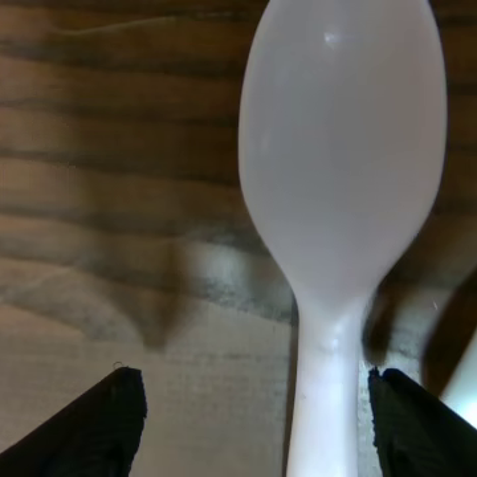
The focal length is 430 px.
Check the wrist cam and decide if the hand goes up or down to aim at the white spoon at [345, 98].
It has to go up to point at the white spoon at [345, 98].
In this picture, how far from the camera is the white spoon at [345, 98] in cm?
6.5 cm or so.
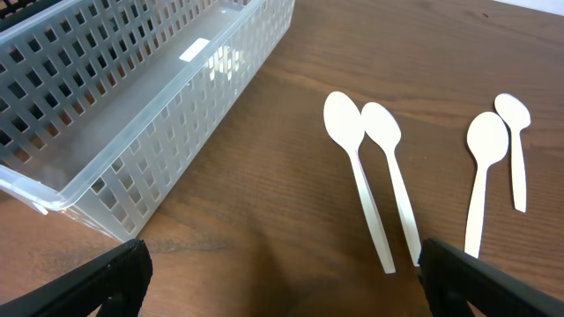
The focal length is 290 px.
In this picture, how far from the camera is the white spoon at [512, 110] in cm?
32.1 cm or so.
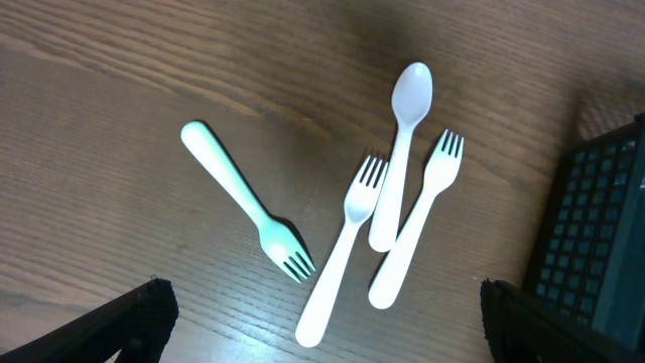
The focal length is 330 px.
In this picture, how far from the camera is the black container at [586, 273] in cm?
21.3 cm or so.
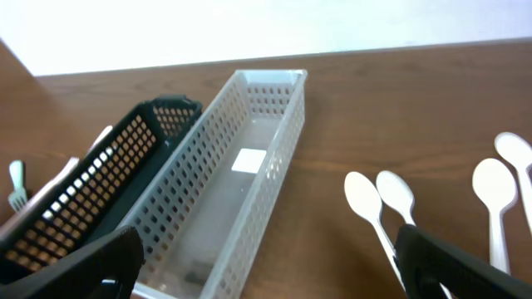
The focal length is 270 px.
In this picture, how far from the camera is the white spoon at [396, 193] in cm?
32.8 cm or so.
